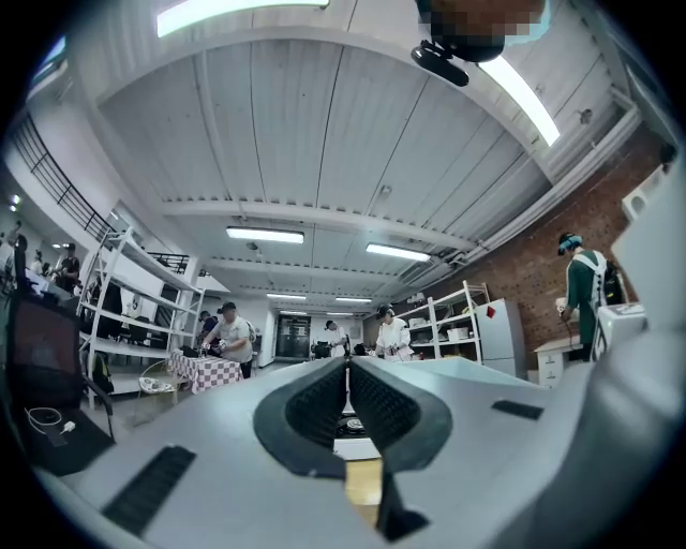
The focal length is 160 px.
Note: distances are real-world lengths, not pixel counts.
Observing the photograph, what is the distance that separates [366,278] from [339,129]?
3.548m

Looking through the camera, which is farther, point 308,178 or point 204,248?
point 204,248

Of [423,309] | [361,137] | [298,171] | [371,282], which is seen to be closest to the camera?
[361,137]

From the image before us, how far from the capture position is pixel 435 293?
3998mm

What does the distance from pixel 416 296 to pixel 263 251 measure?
3845 mm

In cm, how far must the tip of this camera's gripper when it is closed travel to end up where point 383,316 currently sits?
216.2

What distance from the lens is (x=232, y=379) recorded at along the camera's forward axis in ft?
5.330

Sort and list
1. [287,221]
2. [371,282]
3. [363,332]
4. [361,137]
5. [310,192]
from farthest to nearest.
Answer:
[363,332] > [371,282] > [287,221] > [310,192] > [361,137]

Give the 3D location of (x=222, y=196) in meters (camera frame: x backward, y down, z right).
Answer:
(-1.934, -1.174, -1.830)

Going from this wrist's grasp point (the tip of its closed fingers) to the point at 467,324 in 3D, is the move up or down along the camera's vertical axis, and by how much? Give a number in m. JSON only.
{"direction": "down", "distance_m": 1.019}

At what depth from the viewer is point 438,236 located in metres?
2.679

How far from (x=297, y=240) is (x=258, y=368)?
523.1cm

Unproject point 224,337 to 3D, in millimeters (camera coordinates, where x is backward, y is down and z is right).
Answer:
(-1998, 924, -1796)

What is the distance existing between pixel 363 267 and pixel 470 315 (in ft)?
8.527

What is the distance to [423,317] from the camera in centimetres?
427.5

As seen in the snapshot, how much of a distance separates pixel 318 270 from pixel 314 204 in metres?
2.085

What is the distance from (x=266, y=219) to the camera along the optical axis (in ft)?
7.990

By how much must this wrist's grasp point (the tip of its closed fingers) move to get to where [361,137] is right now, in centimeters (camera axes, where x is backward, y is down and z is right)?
(-126.8, -148.4, 16.4)

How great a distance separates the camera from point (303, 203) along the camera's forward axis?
7.199 feet

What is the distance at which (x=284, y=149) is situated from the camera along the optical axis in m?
1.459

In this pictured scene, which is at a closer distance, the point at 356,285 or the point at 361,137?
the point at 361,137

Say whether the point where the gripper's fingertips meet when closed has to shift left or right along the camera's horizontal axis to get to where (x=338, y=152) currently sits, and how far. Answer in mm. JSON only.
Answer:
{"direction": "left", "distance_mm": 86}

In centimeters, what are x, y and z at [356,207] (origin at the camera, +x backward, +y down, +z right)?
(-230.1, -101.3, 16.6)

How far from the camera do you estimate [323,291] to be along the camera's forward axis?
5.667m

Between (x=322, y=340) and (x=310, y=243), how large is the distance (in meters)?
3.977

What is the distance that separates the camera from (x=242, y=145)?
1.333 metres
